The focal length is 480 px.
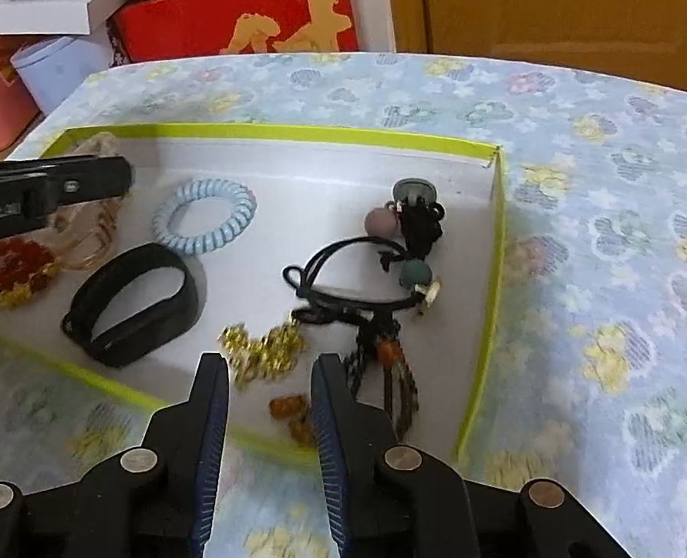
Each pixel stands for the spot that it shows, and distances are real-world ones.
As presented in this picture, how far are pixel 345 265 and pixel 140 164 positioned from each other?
16.1 cm

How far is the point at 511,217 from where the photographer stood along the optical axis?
0.730 ft

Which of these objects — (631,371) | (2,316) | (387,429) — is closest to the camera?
(387,429)

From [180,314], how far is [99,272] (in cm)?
5.3

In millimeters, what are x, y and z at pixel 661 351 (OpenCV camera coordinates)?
(137, 32, 169)

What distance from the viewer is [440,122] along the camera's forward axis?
10.78 inches

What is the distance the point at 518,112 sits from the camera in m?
0.27

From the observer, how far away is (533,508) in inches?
2.71

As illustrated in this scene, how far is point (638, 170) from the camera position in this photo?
23.2cm

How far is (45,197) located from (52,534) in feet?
0.36

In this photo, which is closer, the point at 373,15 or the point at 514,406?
the point at 514,406

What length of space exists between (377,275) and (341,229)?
33 millimetres

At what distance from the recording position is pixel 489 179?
0.713ft

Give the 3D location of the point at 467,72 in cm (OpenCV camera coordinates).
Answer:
(9.2, -14.3, 30.7)

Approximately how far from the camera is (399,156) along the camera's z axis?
0.23 metres

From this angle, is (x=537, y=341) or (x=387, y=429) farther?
(x=537, y=341)

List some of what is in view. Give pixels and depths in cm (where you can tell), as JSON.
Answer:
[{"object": "black band", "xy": [135, 304]}, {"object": "blue floral cloth", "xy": [655, 235], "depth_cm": 20.4}]

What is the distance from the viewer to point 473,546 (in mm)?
61
